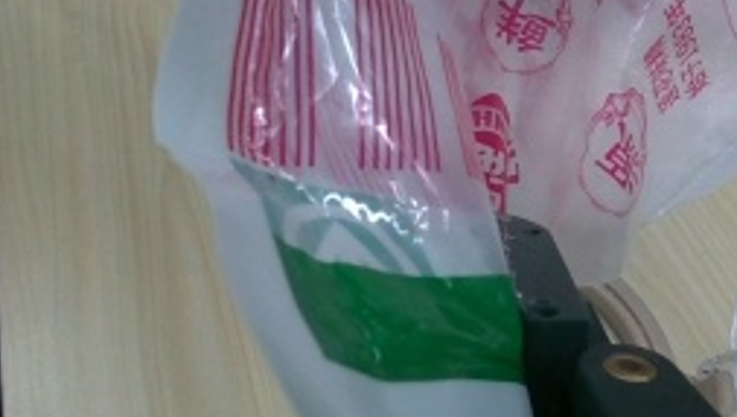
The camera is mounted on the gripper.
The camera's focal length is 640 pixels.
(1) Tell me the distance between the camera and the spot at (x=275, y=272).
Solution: ~2.8 inches.
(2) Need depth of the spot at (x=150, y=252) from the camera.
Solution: ~10.3 inches.
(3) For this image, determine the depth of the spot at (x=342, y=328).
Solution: ~2.7 inches.
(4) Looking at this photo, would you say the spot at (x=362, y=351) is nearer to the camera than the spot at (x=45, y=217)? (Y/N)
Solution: Y.
